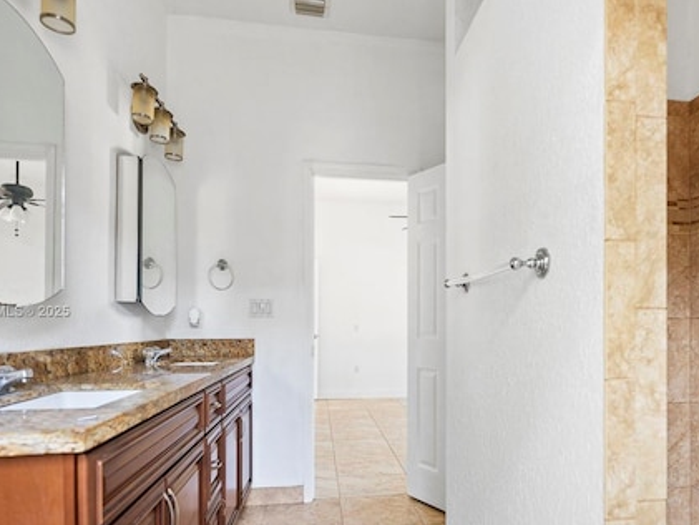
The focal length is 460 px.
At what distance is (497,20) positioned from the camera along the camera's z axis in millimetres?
1397

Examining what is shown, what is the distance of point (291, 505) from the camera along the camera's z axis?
2.66 meters

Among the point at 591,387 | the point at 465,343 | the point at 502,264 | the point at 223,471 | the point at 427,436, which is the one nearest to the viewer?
the point at 591,387

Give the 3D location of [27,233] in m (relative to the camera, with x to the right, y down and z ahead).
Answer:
(-1.02, -0.08, 1.59)

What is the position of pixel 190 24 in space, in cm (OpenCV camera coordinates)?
(-94, -142, 309)

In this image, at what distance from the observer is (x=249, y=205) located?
297 centimetres

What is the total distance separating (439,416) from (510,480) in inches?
57.9

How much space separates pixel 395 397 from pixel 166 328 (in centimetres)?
394

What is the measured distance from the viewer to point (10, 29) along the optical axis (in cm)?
159

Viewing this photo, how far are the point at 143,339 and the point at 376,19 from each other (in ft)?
7.61

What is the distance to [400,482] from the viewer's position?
2931mm

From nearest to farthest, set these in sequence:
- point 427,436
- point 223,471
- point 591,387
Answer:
1. point 591,387
2. point 223,471
3. point 427,436

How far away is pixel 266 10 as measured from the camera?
3.00 meters

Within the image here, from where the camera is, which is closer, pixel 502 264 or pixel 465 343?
pixel 502 264

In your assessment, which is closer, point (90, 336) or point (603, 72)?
point (603, 72)

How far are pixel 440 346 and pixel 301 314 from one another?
890 mm

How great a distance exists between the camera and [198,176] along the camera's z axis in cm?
296

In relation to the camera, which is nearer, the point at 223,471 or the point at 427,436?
the point at 223,471

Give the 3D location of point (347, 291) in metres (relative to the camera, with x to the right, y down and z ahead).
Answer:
(0.01, 0.44, 6.34)

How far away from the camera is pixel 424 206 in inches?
114

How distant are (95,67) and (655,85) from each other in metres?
2.13

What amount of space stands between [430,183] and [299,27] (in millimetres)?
1306

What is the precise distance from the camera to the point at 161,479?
4.03 feet
